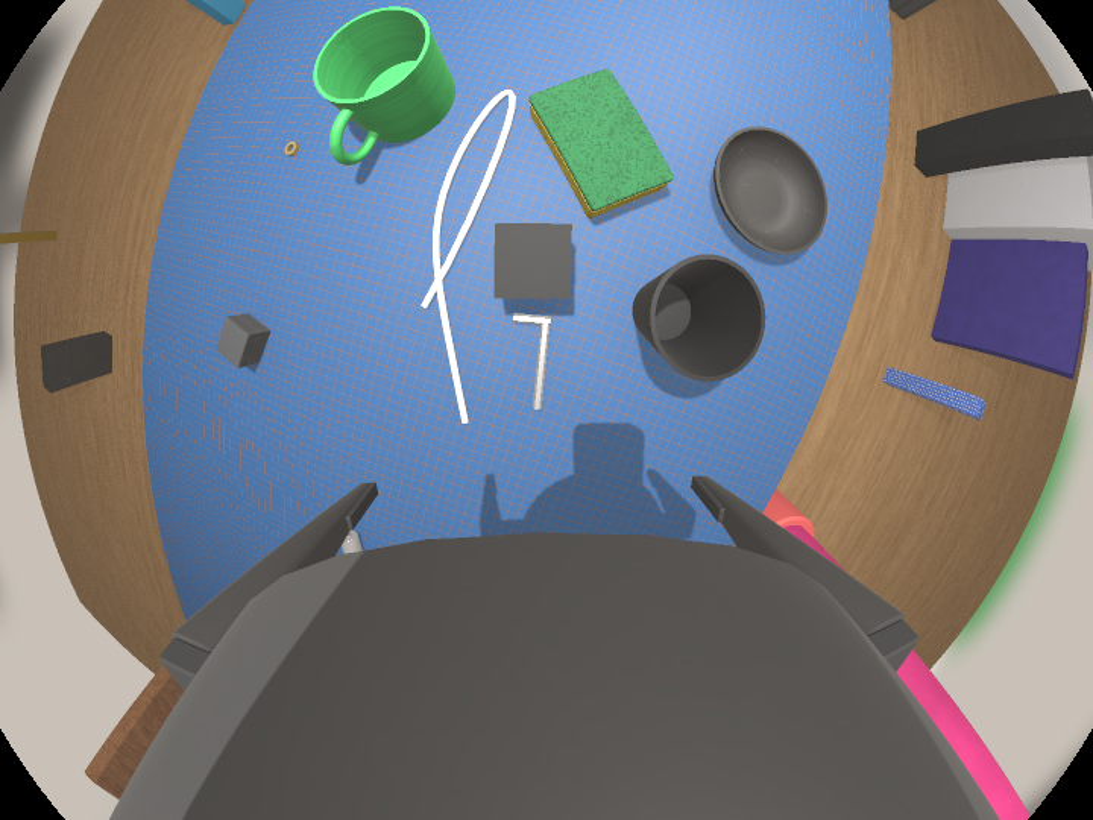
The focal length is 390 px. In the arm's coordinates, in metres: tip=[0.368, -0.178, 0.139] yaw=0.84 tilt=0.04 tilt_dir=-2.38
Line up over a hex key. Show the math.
Hex key: at (541, 351)
Spot straight below the gripper: (542, 366)
Error right in the picture ≈ -0.001 m
Error up in the picture ≈ 0.013 m
Picture right, in the arm's axes = (cos(yaw), sin(yaw)) = (cos(0.84), sin(0.84)) = (0.667, 0.745)
Picture up, in the arm's axes = (-sin(yaw), cos(yaw)) = (-0.745, 0.667)
Move = error right · picture right + error up · picture up = -0.001 · (0.667, 0.745) + 0.013 · (-0.745, 0.667) = (-0.010, 0.008) m
Target = tip + move = (0.368, -0.178) + (-0.010, 0.008) = (0.358, -0.170) m
Length of the move = √((-0.010)² + 0.008²) = 0.013 m
Already lined up (within 0.02 m)? 0.013 < 0.02, so yes
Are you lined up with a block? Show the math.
Block: at (533, 260)
Spot straight below the gripper: (542, 366)
Error right in the picture ≈ -0.005 m
Error up in the picture ≈ 0.080 m
Picture right, in the arm's axes = (cos(yaw), sin(yaw)) = (cos(0.84), sin(0.84)) = (0.667, 0.745)
Picture up, in the arm's axes = (-sin(yaw), cos(yaw)) = (-0.745, 0.667)
Move = error right · picture right + error up · picture up = -0.005 · (0.667, 0.745) + 0.080 · (-0.745, 0.667) = (-0.063, 0.050) m
Target = tip + move = (0.368, -0.178) + (-0.063, 0.050) = (0.305, -0.128) m
Length of the move = √((-0.063)² + 0.050²) = 0.080 m
Lined up (within 0.02 m)? 0.080 ≥ 0.02, so no
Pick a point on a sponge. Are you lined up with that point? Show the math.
Sponge: at (600, 141)
Spot straight below the gripper: (542, 366)
Error right in the picture ≈ 0.044 m
Error up in the picture ≈ 0.175 m
Picture right, in the arm's axes = (cos(yaw), sin(yaw)) = (cos(0.84), sin(0.84)) = (0.667, 0.745)
Picture up, in the arm's axes = (-sin(yaw), cos(yaw)) = (-0.745, 0.667)
Move = error right · picture right + error up · picture up = 0.044 · (0.667, 0.745) + 0.175 · (-0.745, 0.667) = (-0.101, 0.150) m
Target = tip + move = (0.368, -0.178) + (-0.101, 0.150) = (0.267, -0.028) m
Length of the move = √((-0.101)² + 0.150²) = 0.181 m
Lined up (within 0.02 m)? 0.181 ≥ 0.02, so no
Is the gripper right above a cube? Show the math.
Cube: at (243, 340)
Spot straight below the gripper: (542, 366)
Error right in the picture ≈ -0.269 m
Error up in the picture ≈ 0.039 m
Picture right, in the arm's axes = (cos(yaw), sin(yaw)) = (cos(0.84), sin(0.84)) = (0.667, 0.745)
Picture up, in the arm's axes = (-sin(yaw), cos(yaw)) = (-0.745, 0.667)
Move = error right · picture right + error up · picture up = -0.269 · (0.667, 0.745) + 0.039 · (-0.745, 0.667) = (-0.208, -0.174) m
Target = tip + move = (0.368, -0.178) + (-0.208, -0.174) = (0.160, -0.352) m
Length of the move = √((-0.208)² + (-0.174)²) = 0.271 m
Lined up (within 0.02 m)? 0.271 ≥ 0.02, so no
